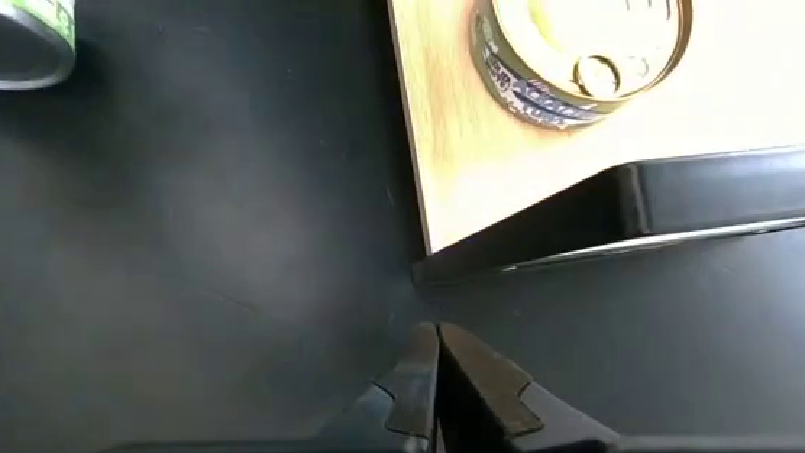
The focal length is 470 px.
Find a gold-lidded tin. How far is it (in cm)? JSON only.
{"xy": [572, 55], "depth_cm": 18.6}
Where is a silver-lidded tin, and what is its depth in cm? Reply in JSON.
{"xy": [0, 42], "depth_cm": 18.9}
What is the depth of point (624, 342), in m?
0.257
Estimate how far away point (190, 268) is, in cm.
22.9
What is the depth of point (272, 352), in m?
0.231
